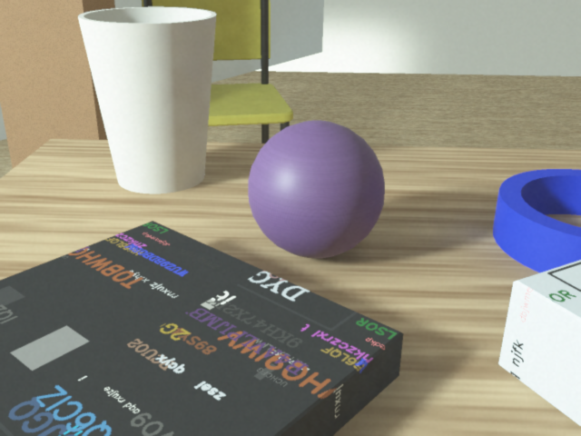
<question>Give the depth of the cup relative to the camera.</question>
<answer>355 mm</answer>
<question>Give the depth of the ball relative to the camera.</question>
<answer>274 mm</answer>
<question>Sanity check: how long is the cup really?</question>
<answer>121 mm</answer>
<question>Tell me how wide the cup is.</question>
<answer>65 mm</answer>
